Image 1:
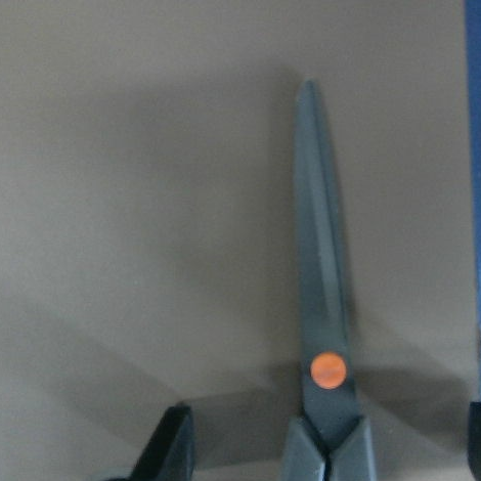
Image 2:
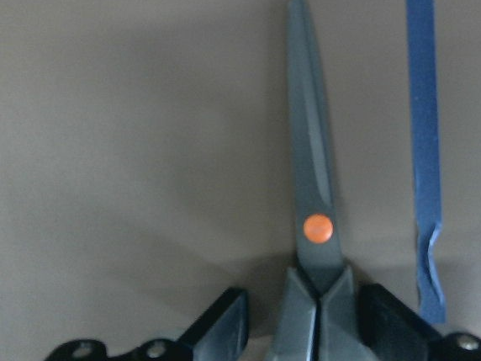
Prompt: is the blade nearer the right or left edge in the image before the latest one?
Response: right

